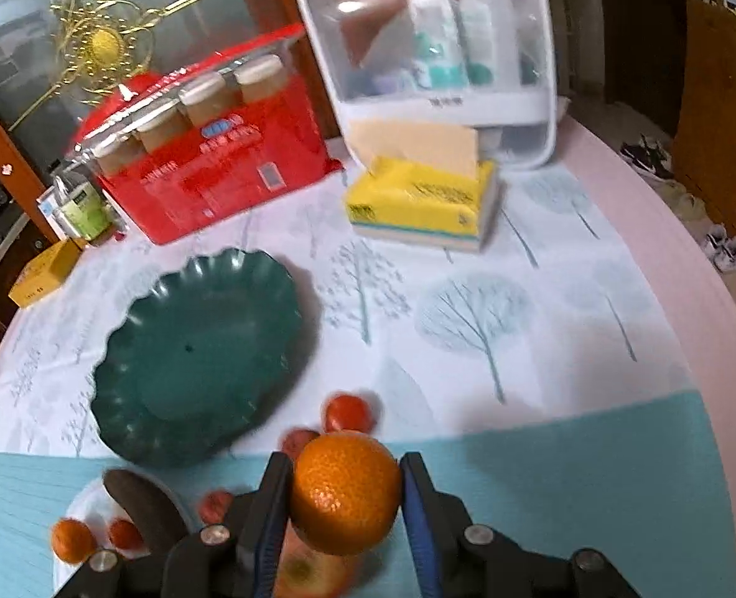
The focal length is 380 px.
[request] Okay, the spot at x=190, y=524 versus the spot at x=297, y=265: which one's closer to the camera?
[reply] spot at x=190, y=524
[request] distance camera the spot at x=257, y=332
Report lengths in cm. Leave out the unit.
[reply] 33.0
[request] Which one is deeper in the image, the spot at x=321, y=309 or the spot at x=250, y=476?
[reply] spot at x=321, y=309
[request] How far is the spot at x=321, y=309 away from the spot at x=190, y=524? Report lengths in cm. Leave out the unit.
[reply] 21.6
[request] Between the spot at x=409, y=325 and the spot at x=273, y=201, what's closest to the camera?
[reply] spot at x=409, y=325
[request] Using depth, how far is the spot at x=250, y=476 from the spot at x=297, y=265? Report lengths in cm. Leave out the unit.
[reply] 21.8
